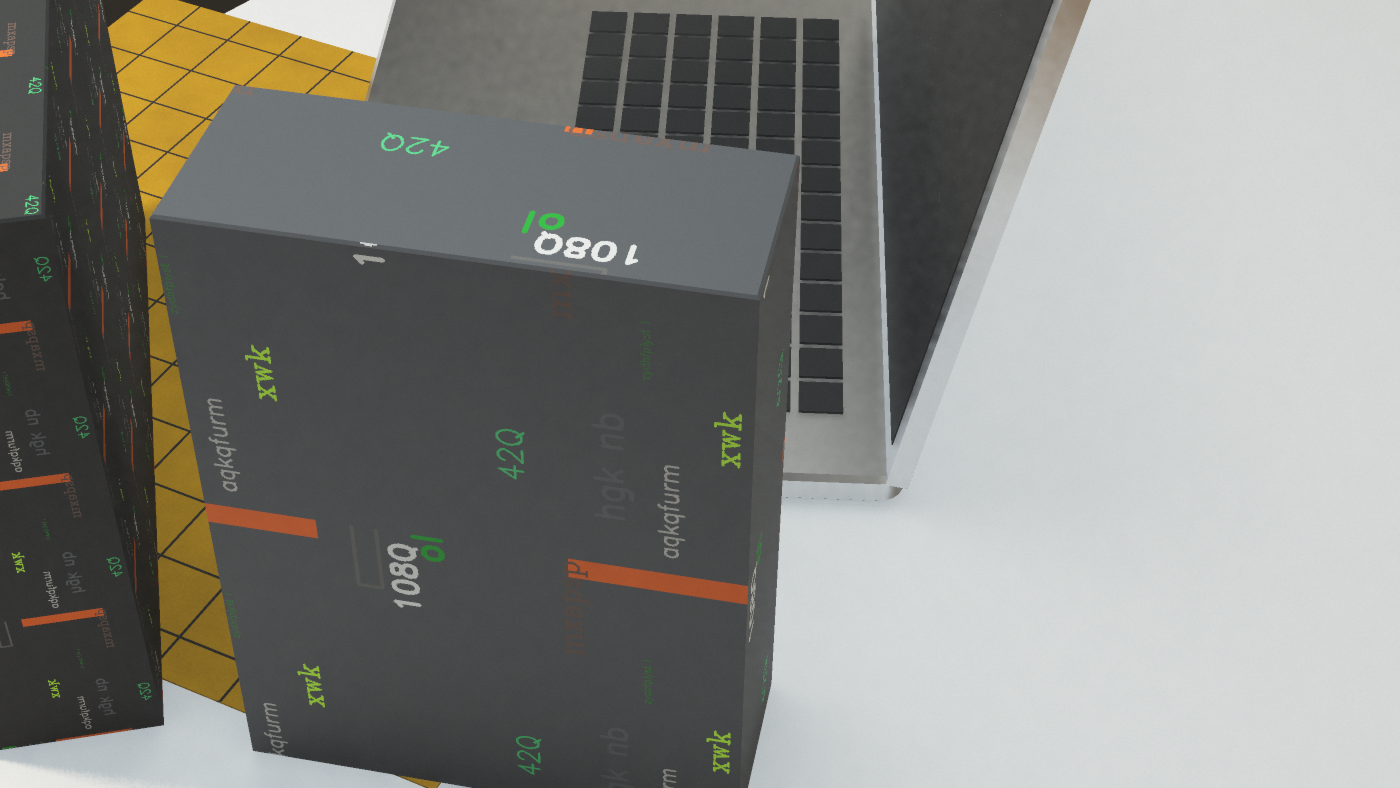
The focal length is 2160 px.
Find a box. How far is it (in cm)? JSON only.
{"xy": [487, 436], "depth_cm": 56.0}
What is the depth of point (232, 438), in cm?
58.0
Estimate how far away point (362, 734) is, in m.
0.654
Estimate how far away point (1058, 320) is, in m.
0.835
